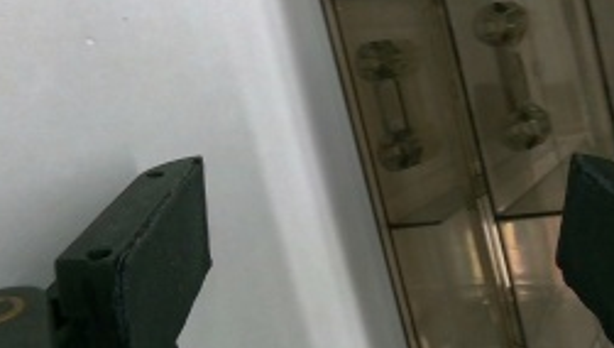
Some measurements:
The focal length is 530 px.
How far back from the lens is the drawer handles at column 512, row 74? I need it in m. around 0.122 m
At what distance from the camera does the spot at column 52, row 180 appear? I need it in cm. around 9.7 cm
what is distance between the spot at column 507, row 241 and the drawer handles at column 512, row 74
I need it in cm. around 4.4 cm
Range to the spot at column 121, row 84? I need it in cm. around 10.8 cm
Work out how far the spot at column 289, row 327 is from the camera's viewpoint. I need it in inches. around 5.2 in
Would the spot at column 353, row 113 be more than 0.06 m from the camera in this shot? yes
